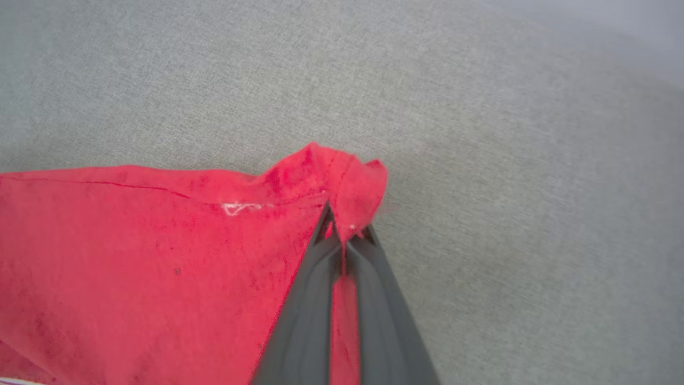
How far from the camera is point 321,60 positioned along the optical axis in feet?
0.706

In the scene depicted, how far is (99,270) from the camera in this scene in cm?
18.7

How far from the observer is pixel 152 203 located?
0.648 ft

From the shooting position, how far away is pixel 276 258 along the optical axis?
0.602ft

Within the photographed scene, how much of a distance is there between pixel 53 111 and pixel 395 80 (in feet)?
0.969

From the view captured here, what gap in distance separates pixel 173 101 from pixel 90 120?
76 millimetres

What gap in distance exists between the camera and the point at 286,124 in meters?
0.204

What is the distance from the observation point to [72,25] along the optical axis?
231 millimetres

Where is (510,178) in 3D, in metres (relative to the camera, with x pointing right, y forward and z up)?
(0.128, 0.195, 0.009)

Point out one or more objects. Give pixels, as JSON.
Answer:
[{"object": "garment", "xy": [342, 182]}]

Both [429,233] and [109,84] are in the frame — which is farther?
[109,84]

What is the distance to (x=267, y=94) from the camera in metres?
0.210

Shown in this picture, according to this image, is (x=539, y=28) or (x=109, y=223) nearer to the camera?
(x=109, y=223)

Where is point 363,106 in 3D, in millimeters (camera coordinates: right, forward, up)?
(18, 206, 66)

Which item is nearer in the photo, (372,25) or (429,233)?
(429,233)

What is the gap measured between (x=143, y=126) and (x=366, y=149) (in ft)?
0.594

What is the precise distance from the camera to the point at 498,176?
7.69 inches

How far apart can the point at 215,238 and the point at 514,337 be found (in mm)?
225
